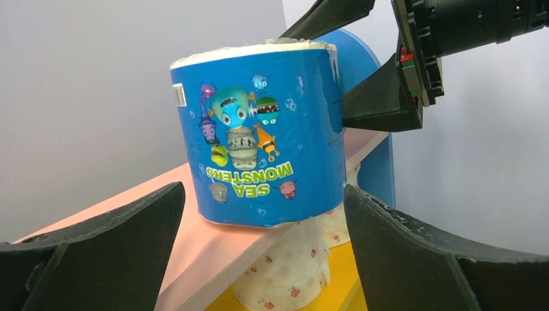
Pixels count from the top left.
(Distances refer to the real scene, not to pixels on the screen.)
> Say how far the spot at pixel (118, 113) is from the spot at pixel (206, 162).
roughly 24.4 centimeters
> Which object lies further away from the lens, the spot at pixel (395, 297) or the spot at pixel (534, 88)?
the spot at pixel (534, 88)
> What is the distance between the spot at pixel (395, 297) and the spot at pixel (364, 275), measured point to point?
roughly 2.8 centimeters
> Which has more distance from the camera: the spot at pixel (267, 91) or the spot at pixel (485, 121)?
the spot at pixel (485, 121)
